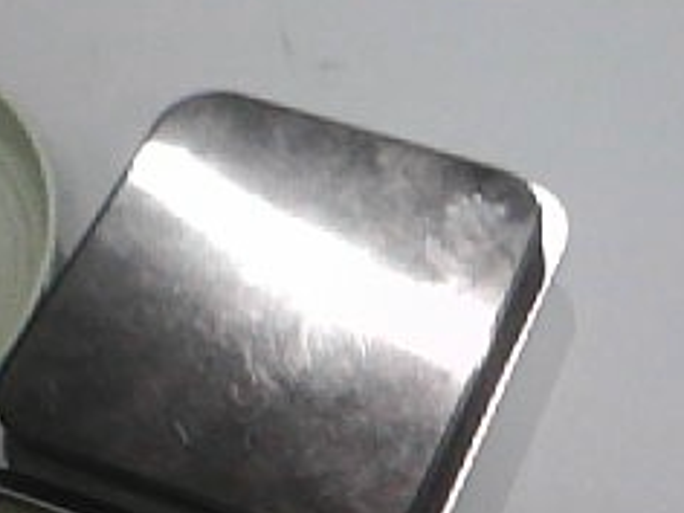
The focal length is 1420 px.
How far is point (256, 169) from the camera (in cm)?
46.6
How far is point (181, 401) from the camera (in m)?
0.423
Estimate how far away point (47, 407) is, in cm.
42.4
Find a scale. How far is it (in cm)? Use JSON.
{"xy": [244, 395], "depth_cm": 42.3}
